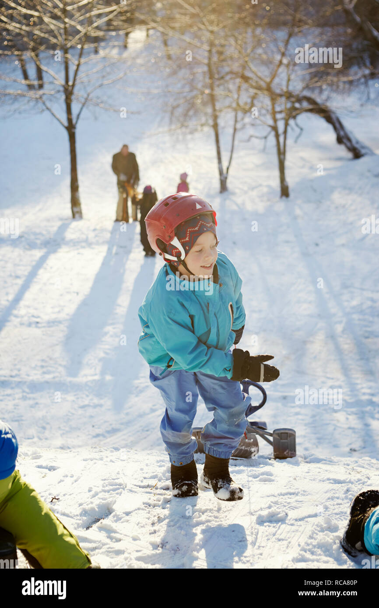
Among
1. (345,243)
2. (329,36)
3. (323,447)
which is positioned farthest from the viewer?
(329,36)

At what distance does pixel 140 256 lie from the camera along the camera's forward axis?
9.93 metres

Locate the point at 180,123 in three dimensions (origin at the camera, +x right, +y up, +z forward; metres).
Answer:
(-0.27, 5.80, 15.92)

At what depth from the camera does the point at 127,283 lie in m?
8.67

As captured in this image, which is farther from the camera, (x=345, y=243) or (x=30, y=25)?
(x=30, y=25)

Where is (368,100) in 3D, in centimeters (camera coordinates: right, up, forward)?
(868, 987, 2398)

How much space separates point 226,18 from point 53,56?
6175mm

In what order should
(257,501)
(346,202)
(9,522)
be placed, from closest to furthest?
(9,522), (257,501), (346,202)

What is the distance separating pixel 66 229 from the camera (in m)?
11.4

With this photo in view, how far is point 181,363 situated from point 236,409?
1.90 feet

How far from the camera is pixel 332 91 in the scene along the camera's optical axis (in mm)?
19547

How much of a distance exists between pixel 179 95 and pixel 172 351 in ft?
65.5

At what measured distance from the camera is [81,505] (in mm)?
2889

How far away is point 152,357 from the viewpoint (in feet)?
9.16

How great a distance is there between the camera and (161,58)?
23312 mm

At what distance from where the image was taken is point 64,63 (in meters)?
11.9

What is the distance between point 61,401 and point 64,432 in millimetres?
603

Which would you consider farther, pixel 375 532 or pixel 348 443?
pixel 348 443

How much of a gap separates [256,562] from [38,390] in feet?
12.9

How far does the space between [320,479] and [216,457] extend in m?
0.82

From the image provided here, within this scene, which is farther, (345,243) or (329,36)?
(329,36)

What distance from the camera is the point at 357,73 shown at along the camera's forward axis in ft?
70.7
